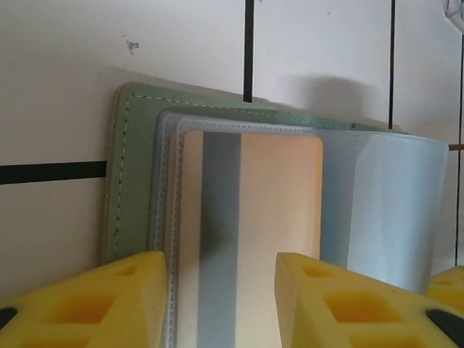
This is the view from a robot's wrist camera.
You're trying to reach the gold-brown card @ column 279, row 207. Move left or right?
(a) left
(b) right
b
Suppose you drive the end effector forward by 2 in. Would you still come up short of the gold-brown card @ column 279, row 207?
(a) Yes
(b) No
b
